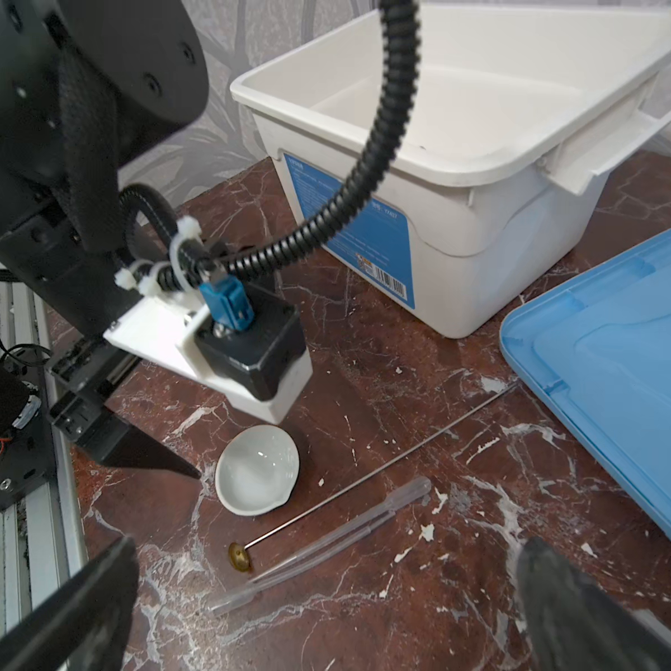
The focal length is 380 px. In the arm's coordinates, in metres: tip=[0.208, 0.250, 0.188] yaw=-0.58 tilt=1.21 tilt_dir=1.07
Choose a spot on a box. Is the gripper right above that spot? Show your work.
Box: pixel (496, 232)
Going straight down, the gripper lands at: (385, 640)
Gap right in the picture ≈ 0.109 m
Gap up in the picture ≈ 0.195 m
Picture right, in the arm's axes = (cos(yaw), sin(yaw)) = (cos(-0.58), sin(-0.58)) = (0.836, -0.548)
Picture up, in the arm's axes = (-sin(yaw), cos(yaw)) = (0.548, 0.836)
Move = gap right × picture right + gap up × picture up = 0.109 × (0.836, -0.548) + 0.195 × (0.548, 0.836) = (0.198, 0.103) m
Goal = tip + move = (0.208, 0.250) + (0.198, 0.103) = (0.406, 0.353) m
Distance to move = √(0.198² + 0.103²) = 0.223 m
Lined up (within 0.02 m)? 0.223 ≥ 0.02, so no
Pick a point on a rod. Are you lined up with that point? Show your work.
Rod: pixel (380, 464)
Going straight down, the gripper lands at: (385, 640)
Gap right in the picture ≈ 0.009 m
Gap up in the picture ≈ 0.101 m
Picture right, in the arm's axes = (cos(yaw), sin(yaw)) = (cos(-0.58), sin(-0.58)) = (0.836, -0.548)
Picture up, in the arm's axes = (-sin(yaw), cos(yaw)) = (0.548, 0.836)
Move = gap right × picture right + gap up × picture up = 0.009 × (0.836, -0.548) + 0.101 × (0.548, 0.836) = (0.063, 0.080) m
Goal = tip + move = (0.208, 0.250) + (0.063, 0.080) = (0.271, 0.330) m
Distance to move = √(0.063² + 0.080²) = 0.102 m
Lined up (within 0.02 m)? 0.102 ≥ 0.02, so no
